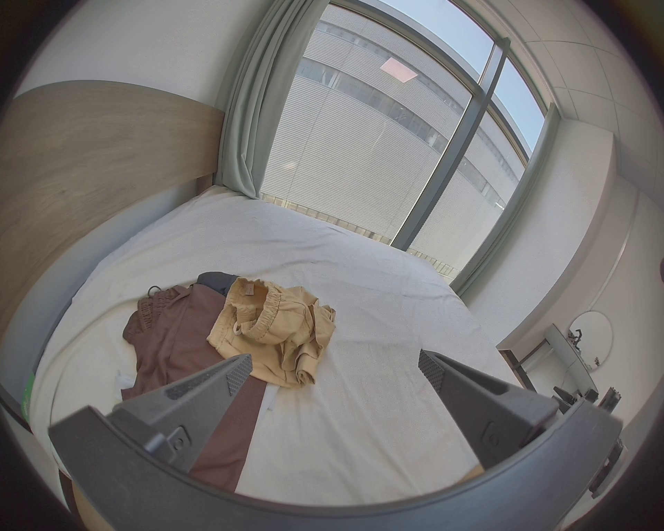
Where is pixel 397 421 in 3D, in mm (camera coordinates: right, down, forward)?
(167, 393, 343)

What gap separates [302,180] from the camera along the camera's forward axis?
1.236m

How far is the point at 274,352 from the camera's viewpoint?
360 millimetres

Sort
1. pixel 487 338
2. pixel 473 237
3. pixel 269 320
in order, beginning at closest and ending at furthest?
pixel 269 320
pixel 487 338
pixel 473 237

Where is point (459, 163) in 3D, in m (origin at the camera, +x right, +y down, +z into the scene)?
(1.055, -0.845, 1.154)

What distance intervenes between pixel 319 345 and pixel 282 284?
25.9cm

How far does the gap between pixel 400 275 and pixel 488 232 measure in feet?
5.013

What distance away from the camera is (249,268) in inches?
22.20

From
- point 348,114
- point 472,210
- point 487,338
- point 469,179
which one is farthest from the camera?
point 472,210

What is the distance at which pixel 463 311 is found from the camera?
3.508 ft

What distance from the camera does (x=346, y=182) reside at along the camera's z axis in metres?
1.304

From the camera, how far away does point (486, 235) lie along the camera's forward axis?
162.5cm

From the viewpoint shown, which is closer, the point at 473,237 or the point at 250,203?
the point at 250,203

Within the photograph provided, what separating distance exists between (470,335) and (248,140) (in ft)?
5.672

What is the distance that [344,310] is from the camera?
60.7 centimetres

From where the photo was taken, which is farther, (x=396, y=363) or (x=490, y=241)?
(x=490, y=241)

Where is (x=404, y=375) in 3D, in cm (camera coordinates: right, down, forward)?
(22.4, 33.6, 47.1)

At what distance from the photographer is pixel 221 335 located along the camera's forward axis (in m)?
0.306

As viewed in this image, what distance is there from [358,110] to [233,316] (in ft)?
4.711

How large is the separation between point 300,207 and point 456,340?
52.86 inches

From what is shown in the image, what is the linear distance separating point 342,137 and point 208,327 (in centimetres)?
135.5

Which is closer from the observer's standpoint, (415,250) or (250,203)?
(250,203)

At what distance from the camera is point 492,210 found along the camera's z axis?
149.2cm
